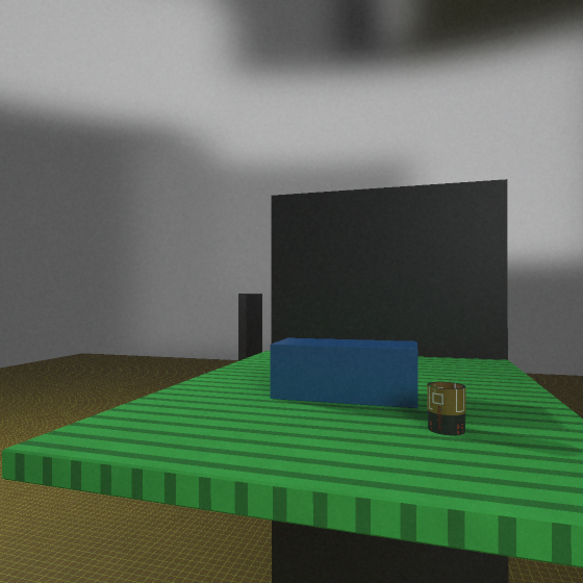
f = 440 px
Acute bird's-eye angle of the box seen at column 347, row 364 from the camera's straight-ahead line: 75°
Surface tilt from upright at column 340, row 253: 0°
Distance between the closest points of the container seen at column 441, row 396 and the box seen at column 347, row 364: 6.8 centimetres
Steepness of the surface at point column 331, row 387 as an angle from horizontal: 90°
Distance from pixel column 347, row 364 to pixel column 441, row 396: 15.3 centimetres
